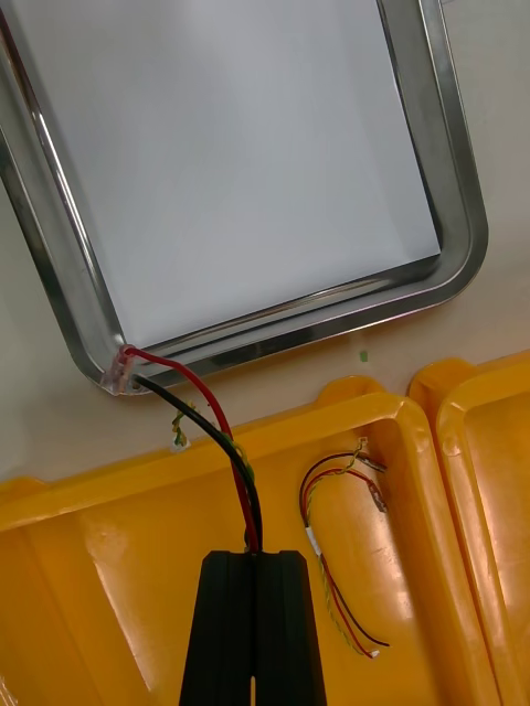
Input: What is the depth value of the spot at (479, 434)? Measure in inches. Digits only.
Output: 11.9
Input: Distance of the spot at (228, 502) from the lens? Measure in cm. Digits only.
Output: 31.3
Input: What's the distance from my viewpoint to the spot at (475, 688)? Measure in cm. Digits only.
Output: 26.6
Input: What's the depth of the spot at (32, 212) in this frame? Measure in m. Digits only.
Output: 0.249
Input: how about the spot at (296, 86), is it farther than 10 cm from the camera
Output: Yep.
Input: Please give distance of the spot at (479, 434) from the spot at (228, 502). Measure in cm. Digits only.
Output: 18.3
